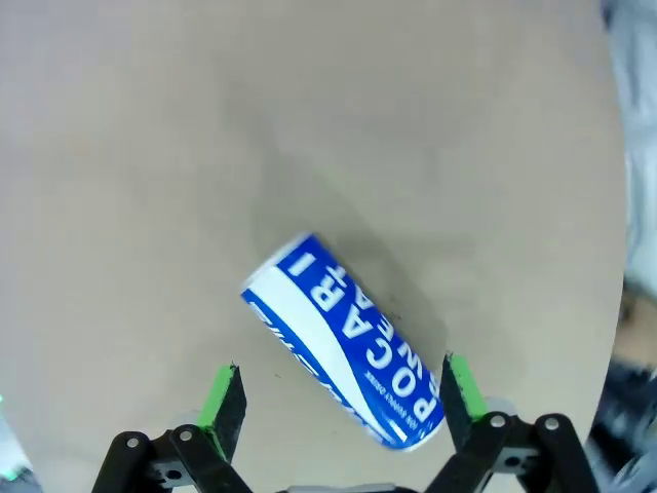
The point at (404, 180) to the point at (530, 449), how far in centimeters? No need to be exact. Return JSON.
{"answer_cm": 16}
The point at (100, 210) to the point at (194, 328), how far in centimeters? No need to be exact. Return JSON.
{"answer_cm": 11}
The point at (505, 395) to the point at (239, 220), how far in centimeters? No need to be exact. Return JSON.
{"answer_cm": 22}
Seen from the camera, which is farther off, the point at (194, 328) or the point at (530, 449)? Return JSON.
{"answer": "point at (194, 328)"}
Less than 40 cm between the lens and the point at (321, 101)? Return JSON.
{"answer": true}
